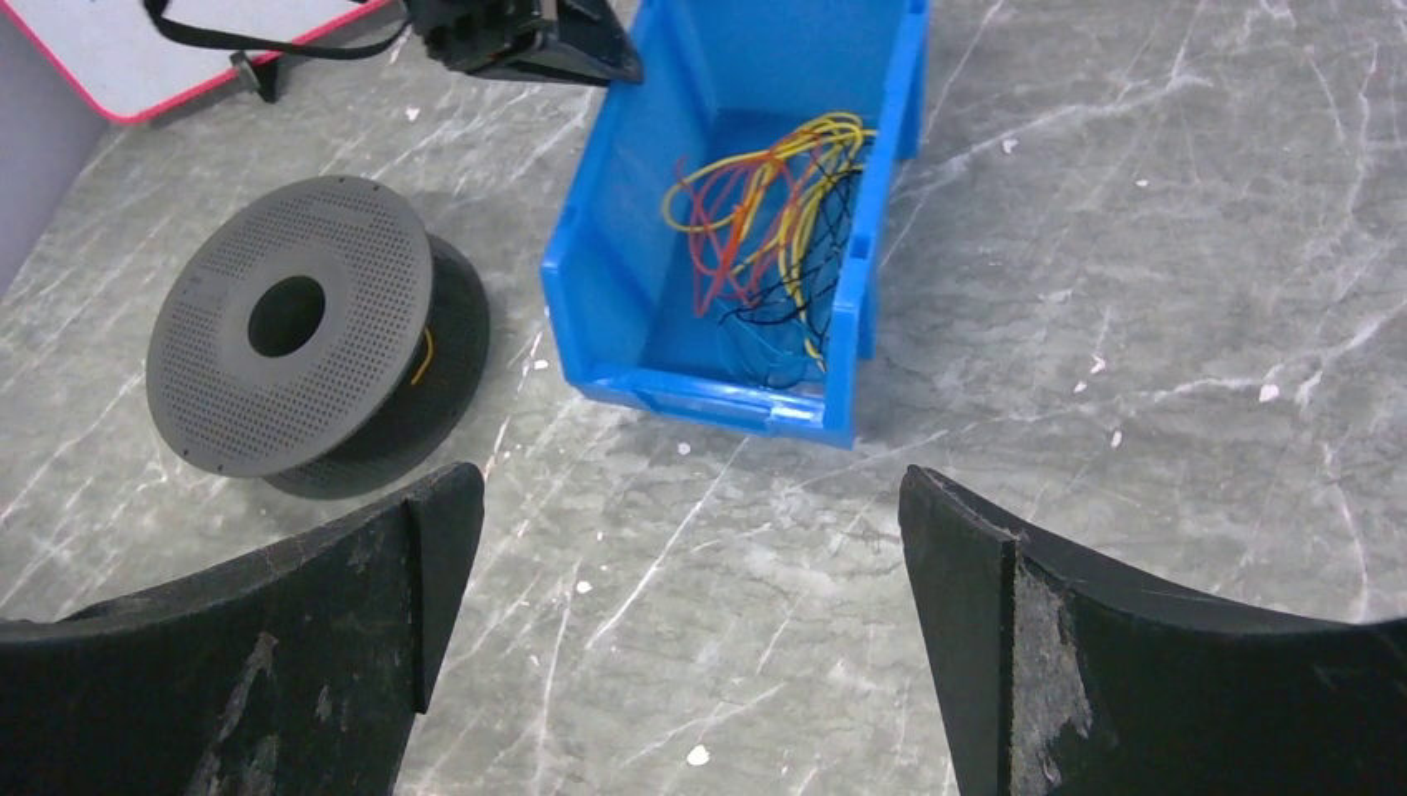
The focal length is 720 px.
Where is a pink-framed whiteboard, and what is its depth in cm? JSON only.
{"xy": [133, 73], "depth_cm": 58.6}
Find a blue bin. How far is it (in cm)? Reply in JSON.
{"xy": [759, 65], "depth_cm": 43.8}
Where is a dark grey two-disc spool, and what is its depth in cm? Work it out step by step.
Pixel: (319, 352)
Edges: (201, 468), (427, 235)
Apparent size = sqrt((427 - 201)**2 + (468 - 235)**2) = 325 px
Actual size ~ 18.5 cm
Depth = focal length * actual size / apparent size = 720 * 18.5 / 325 = 41.0 cm
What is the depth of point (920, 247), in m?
0.424
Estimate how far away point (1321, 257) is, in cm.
37.0
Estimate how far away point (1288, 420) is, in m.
0.348
